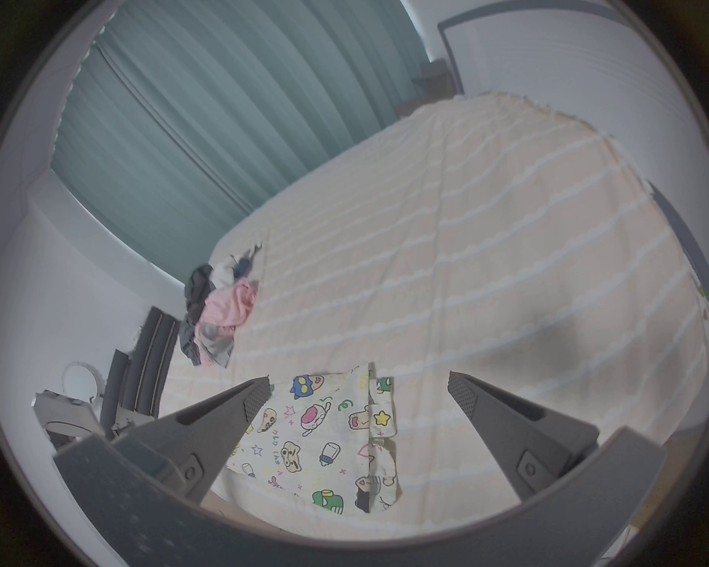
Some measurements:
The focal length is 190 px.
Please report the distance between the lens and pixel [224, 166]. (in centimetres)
113.7 centimetres
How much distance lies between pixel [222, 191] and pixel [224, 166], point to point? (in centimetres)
21.1 centimetres
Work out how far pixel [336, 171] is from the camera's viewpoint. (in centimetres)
83.1 centimetres
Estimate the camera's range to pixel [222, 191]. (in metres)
1.275 metres
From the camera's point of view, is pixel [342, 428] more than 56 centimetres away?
no
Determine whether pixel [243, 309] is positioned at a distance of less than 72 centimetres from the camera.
yes
